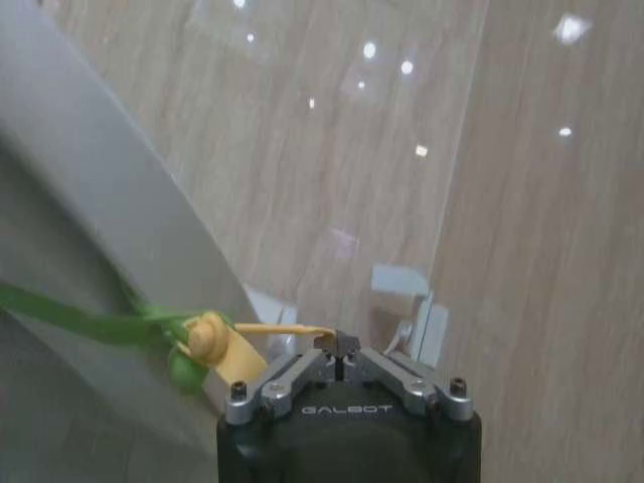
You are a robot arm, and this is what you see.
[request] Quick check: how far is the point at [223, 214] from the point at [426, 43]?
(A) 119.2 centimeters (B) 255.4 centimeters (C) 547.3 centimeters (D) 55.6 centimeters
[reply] (D) 55.6 centimeters
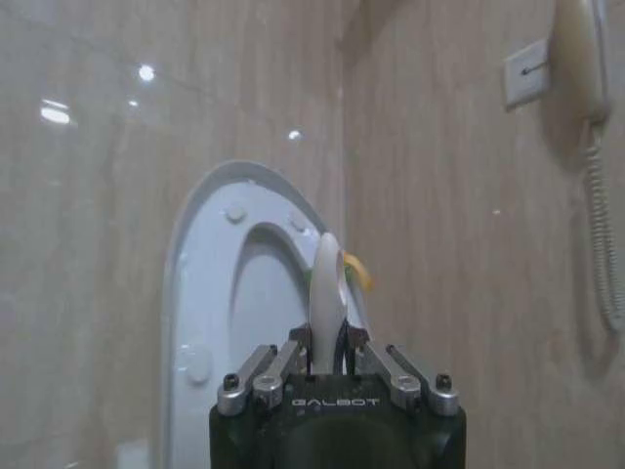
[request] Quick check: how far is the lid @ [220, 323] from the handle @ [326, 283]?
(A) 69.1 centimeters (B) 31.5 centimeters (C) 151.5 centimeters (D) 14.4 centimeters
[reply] (B) 31.5 centimeters
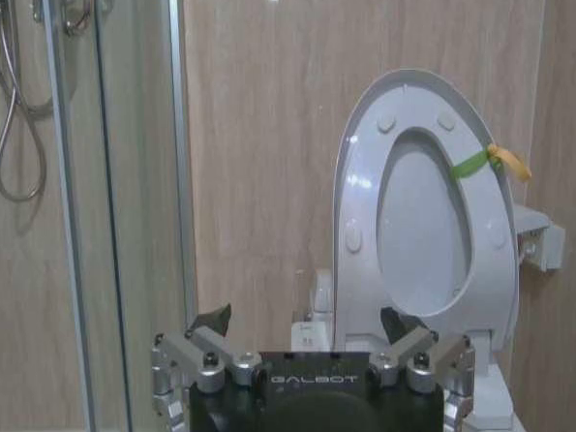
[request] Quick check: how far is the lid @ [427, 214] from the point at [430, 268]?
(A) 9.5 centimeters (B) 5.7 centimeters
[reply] (A) 9.5 centimeters
